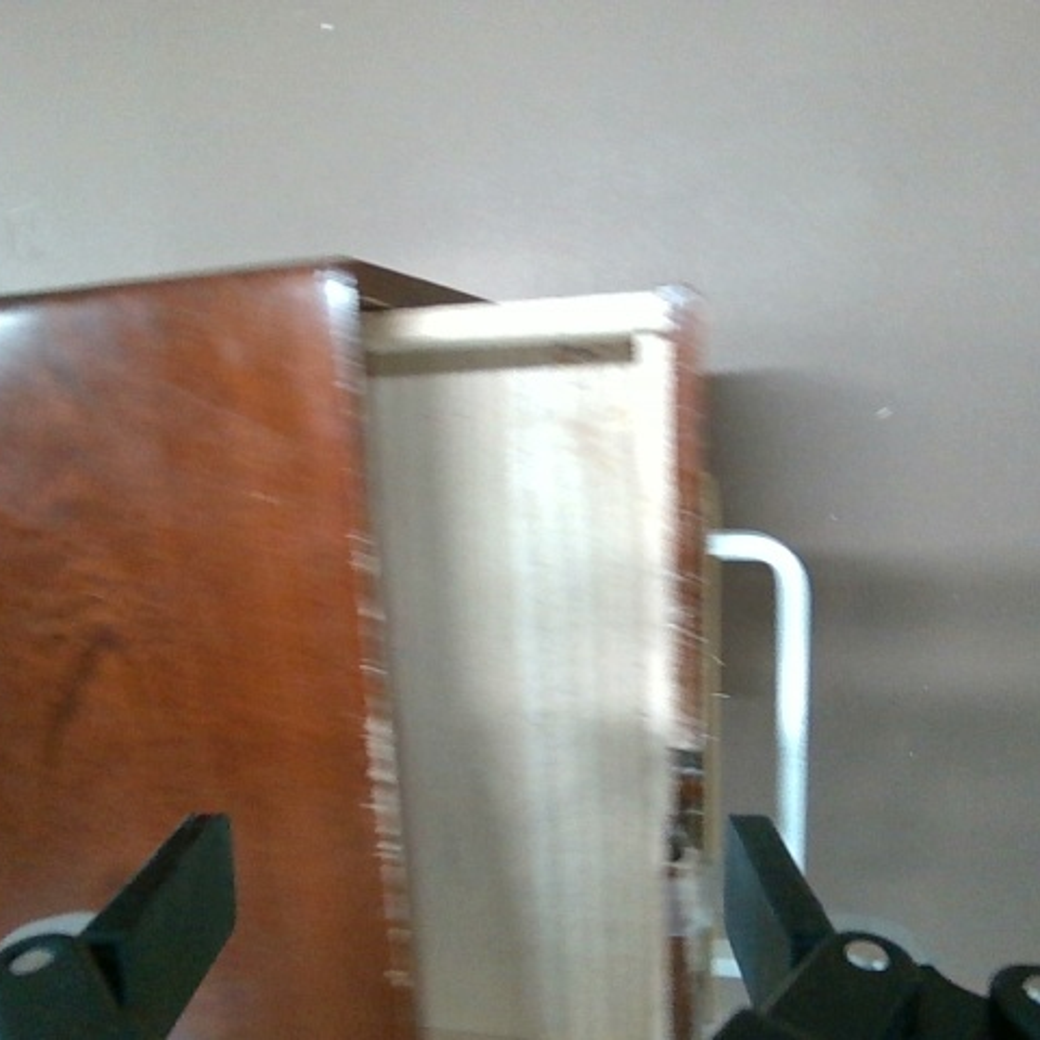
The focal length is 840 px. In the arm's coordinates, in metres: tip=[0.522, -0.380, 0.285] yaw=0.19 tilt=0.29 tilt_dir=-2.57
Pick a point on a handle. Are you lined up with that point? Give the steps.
Handle: at (783, 672)
Going straight down, the gripper lands at: (601, 636)
Gap right in the image: about 0.067 m
Gap up in the image: about -0.066 m
Image right, in the arm's axes = (cos(yaw), sin(yaw)) = (cos(0.19), sin(0.19)) = (0.982, 0.189)
Image up, in the arm's axes = (-sin(yaw), cos(yaw)) = (-0.189, 0.982)
Move = gap right * image right + gap up * image up = 0.067 * (0.982, 0.189) + (-0.066) * (-0.189, 0.982) = (0.078, -0.052) m
Goal = tip + move = (0.522, -0.380) + (0.078, -0.052) = (0.600, -0.432) m
Distance to move = sqrt(0.078^2 + (-0.052)^2) = 0.094 m
Lined up (within 0.02 m)? 0.094 >= 0.02, so no
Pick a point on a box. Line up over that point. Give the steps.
Box: at (89, 651)
Going straight down, the gripper lands at: (601, 636)
Gap right in the image: about -0.168 m
Gap up in the image: about -0.001 m
Image right, in the arm's axes = (cos(yaw), sin(yaw)) = (cos(0.19), sin(0.19)) = (0.982, 0.189)
Image up, in the arm's axes = (-sin(yaw), cos(yaw)) = (-0.189, 0.982)
Move = gap right * image right + gap up * image up = -0.168 * (0.982, 0.189) + (-0.001) * (-0.189, 0.982) = (-0.165, -0.033) m
Goal = tip + move = (0.522, -0.380) + (-0.165, -0.033) = (0.357, -0.413) m
Distance to move = sqrt((-0.165)^2 + (-0.033)^2) = 0.168 m
Lined up before moving (within 0.02 m)? 0.168 >= 0.02, so no
